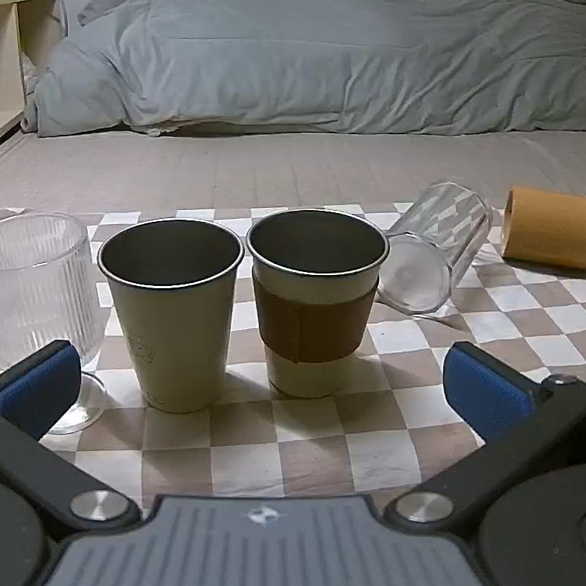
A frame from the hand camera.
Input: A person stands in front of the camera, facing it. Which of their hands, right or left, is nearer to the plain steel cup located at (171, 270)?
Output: Right
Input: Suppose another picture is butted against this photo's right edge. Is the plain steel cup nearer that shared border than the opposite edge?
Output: No
